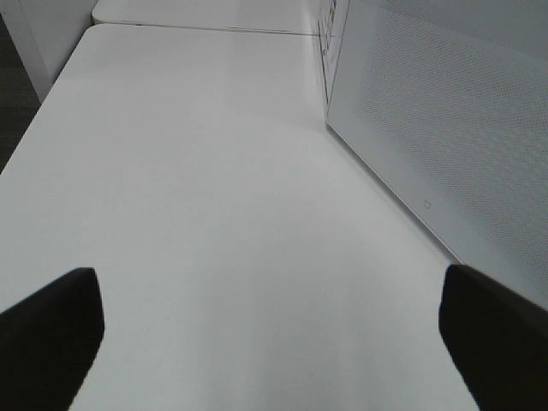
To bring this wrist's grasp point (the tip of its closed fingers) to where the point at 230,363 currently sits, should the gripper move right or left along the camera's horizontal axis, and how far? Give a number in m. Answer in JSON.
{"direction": "left", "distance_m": 0.032}

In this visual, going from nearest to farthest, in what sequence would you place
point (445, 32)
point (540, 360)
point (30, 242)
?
point (540, 360) → point (445, 32) → point (30, 242)

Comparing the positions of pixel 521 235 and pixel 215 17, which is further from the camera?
pixel 215 17

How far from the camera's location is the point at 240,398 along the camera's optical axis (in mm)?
305

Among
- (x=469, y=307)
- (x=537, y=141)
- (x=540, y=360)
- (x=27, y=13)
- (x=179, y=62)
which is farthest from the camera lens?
(x=179, y=62)

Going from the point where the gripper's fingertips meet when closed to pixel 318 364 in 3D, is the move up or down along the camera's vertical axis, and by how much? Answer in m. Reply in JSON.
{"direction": "down", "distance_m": 0.104}

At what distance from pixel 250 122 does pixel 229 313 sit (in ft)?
0.82

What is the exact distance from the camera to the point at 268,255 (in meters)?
0.39

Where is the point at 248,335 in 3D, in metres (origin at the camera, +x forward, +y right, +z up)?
(0.338, -0.019, -0.118)

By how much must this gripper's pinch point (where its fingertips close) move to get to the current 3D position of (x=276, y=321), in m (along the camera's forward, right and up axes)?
(0.226, 0.003, -0.079)

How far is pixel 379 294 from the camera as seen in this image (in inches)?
14.59

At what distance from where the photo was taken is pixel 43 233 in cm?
39.1

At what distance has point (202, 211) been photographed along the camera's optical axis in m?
0.42

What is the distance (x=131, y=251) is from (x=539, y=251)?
1.078 feet

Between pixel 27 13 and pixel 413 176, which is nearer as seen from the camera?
pixel 413 176

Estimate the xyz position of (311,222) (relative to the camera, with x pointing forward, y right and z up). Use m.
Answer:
(0.420, 0.039, -0.035)

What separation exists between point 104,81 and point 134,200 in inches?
8.57

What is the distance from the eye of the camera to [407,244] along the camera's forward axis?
40.9 cm

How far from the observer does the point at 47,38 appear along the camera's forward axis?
0.54 m

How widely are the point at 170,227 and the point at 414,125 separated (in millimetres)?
246

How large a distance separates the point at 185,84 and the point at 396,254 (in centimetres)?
34.8

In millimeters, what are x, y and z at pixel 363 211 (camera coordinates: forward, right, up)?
(434, 93, -25)

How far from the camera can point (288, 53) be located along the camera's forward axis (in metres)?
0.62

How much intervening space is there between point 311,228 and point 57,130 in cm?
31.2

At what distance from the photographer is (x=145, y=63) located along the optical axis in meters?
0.59

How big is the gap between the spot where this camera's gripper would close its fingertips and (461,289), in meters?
0.05
